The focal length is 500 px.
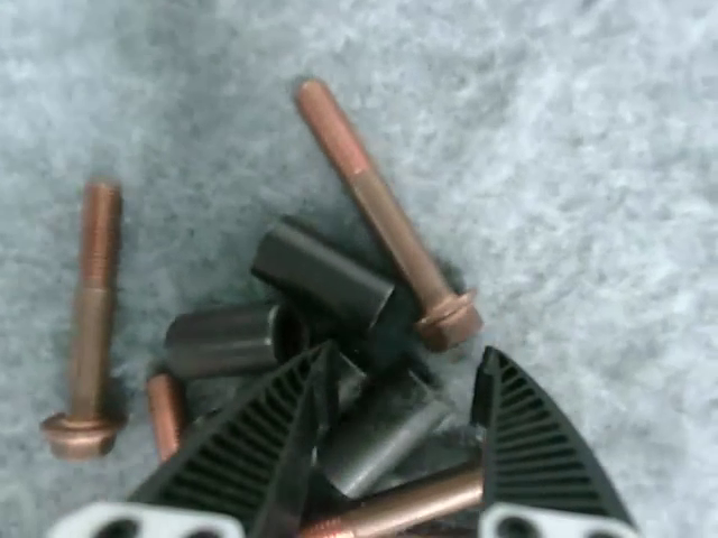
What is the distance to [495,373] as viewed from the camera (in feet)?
0.37

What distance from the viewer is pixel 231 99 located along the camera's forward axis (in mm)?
152

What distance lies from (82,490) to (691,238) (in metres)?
0.20

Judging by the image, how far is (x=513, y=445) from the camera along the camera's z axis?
0.305ft

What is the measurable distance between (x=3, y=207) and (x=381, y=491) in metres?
0.15

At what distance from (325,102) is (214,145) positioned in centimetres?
3.8

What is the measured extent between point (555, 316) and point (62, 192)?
0.509 ft

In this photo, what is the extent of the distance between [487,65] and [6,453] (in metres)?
0.20

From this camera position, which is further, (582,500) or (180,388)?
(180,388)

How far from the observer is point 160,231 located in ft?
0.52

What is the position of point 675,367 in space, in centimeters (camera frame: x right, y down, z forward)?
(8.3, 2.7, 13.9)

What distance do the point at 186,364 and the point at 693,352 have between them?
0.14m

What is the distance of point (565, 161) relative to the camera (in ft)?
0.46

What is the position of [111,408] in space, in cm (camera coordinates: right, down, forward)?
(-8.2, 4.4, 16.0)

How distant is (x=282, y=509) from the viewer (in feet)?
0.29

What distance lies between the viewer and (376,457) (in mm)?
127

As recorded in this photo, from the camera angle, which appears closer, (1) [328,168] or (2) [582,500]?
(2) [582,500]

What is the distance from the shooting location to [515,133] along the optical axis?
143 mm

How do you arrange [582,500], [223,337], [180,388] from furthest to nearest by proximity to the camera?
[180,388] > [223,337] > [582,500]

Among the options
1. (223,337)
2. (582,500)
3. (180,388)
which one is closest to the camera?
(582,500)

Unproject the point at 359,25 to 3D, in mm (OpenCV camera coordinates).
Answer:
(-3, -71, 147)

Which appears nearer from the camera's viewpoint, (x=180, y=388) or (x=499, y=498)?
(x=499, y=498)

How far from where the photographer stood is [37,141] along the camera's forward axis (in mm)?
160
